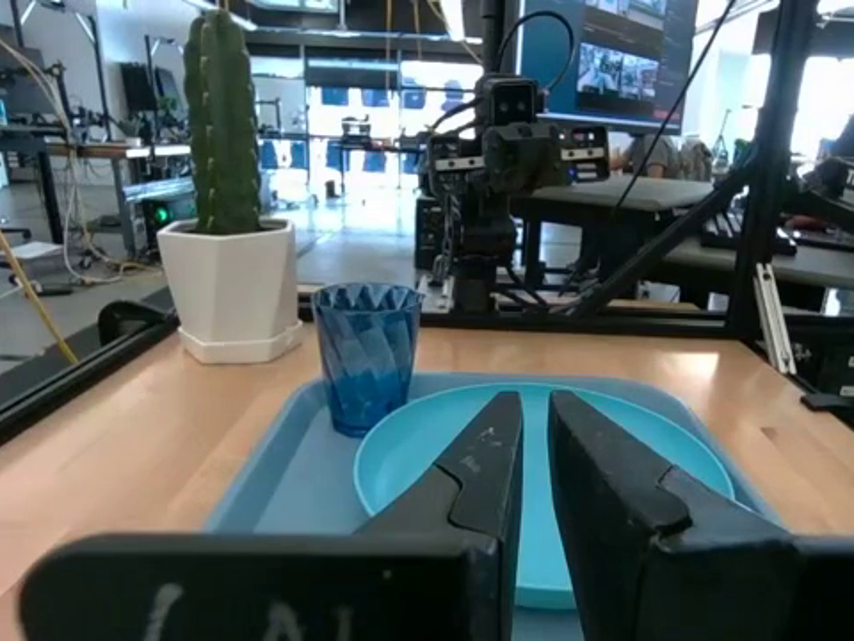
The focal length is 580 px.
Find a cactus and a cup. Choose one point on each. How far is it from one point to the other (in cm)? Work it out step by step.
Cactus: pixel (217, 63), depth ≈ 55.3 cm
Cup: pixel (379, 355), depth ≈ 43.5 cm
Gap across the image ≈ 33.0 cm
Depth gap = 55.3 - 43.5 = 11.8 cm
Straight-line distance = sqrt(gap across the image^2 + depth gap^2) = sqrt(33.0^2 + 11.8^2) = 35.0 cm
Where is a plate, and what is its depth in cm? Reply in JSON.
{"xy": [415, 433], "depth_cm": 43.4}
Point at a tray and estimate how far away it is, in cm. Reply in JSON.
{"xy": [292, 497], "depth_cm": 38.9}
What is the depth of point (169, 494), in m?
0.393
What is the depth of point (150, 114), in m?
4.919
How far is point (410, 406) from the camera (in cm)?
43.5
